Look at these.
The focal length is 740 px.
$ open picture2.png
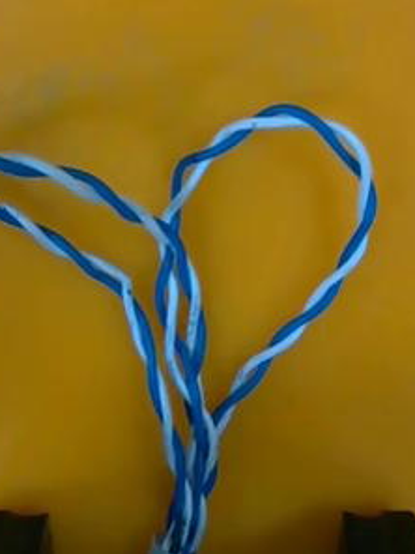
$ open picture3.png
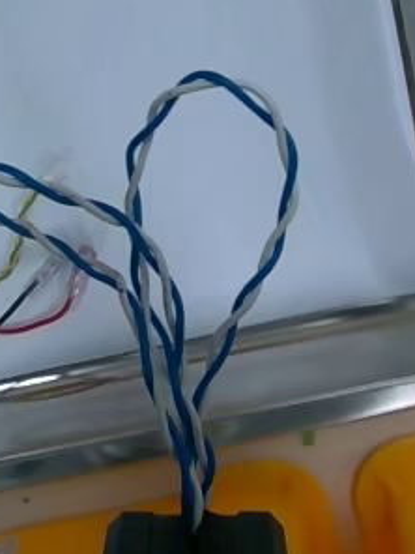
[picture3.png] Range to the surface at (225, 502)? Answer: It's about 10.9 in away.
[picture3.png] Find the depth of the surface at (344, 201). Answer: It's about 9.6 in away.
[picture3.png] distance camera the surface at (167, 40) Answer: Roughly 8.8 in.
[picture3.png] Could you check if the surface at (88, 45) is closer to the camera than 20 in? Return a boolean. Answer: True
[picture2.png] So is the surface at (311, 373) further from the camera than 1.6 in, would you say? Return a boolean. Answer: True
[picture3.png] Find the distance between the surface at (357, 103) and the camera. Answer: Around 9.2 in.
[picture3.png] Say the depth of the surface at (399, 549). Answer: Roughly 9.9 in.
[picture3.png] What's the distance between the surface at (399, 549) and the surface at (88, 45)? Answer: My estimate is 7.5 in.
